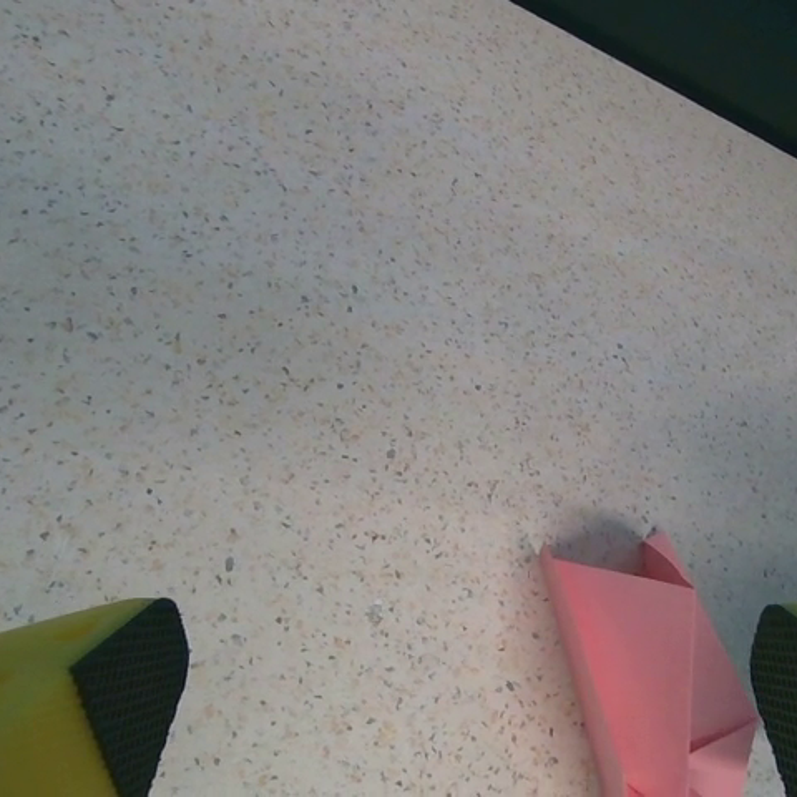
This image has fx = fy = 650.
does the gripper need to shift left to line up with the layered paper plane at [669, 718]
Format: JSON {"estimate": false}
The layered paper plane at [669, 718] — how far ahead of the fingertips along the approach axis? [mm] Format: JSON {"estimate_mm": 125}
